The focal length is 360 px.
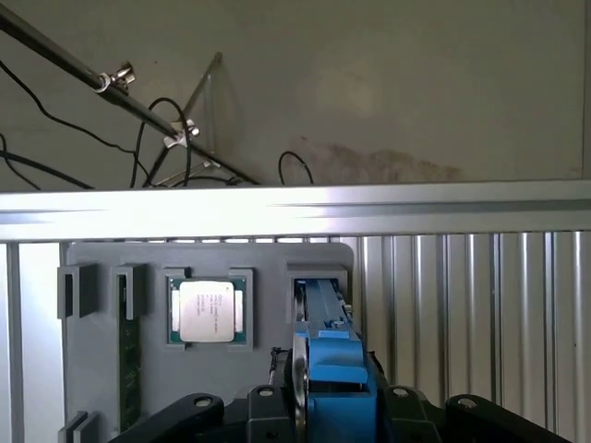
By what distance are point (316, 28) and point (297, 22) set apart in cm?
5.9

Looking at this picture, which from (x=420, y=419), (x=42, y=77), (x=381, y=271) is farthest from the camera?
(x=42, y=77)

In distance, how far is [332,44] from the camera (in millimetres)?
1102

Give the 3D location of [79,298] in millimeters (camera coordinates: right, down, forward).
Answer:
(-144, 49, 241)

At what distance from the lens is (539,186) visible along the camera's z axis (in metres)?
0.27

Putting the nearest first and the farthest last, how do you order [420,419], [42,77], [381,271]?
[420,419] < [381,271] < [42,77]

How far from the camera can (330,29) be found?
1103mm

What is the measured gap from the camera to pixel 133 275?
24.2cm

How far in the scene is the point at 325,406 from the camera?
3.79 inches

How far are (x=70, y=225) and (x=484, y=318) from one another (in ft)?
1.04

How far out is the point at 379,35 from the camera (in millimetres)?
1106

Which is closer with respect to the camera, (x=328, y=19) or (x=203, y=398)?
(x=203, y=398)

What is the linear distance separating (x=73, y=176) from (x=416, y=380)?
45.22 inches

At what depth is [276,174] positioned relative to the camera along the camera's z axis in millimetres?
1092

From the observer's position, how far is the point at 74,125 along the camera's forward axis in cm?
109.2

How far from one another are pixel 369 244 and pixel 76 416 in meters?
0.24

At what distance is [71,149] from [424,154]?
1070mm

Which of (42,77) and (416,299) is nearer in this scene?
(416,299)

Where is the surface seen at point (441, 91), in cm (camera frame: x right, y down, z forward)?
(45.0, -41.1, 110.6)

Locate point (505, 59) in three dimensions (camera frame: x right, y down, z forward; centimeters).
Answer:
(65.0, -51.3, 110.8)

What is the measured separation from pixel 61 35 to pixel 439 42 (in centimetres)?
115.6

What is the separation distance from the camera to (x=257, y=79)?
1093 millimetres

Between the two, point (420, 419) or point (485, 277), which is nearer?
point (420, 419)
